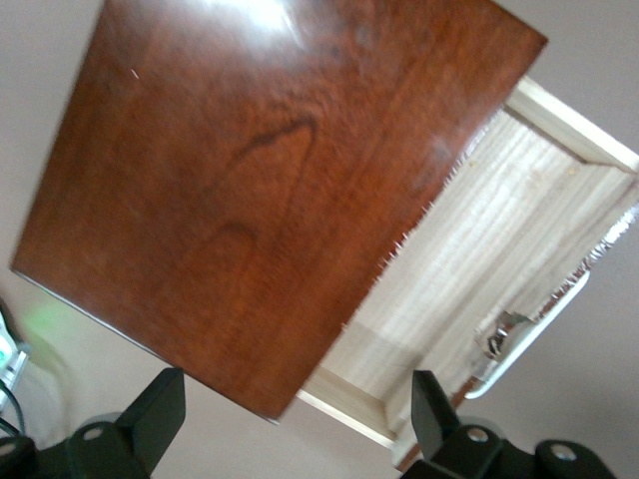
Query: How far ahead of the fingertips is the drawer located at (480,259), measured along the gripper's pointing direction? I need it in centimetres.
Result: The drawer located at (480,259): 20.0 cm.
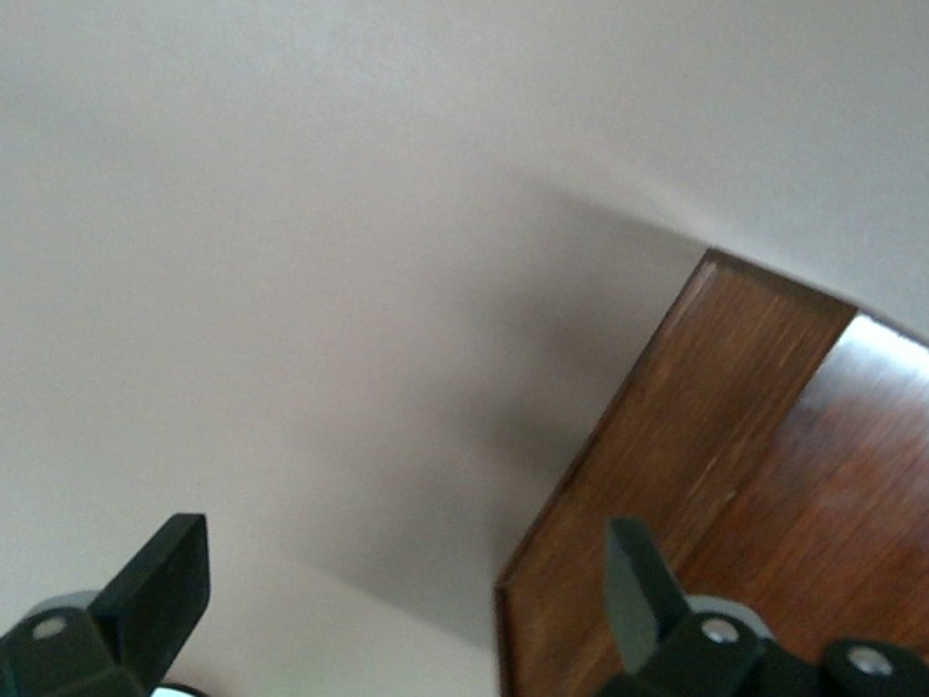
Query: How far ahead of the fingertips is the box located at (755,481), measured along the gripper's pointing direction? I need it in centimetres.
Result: The box located at (755,481): 17.3 cm.
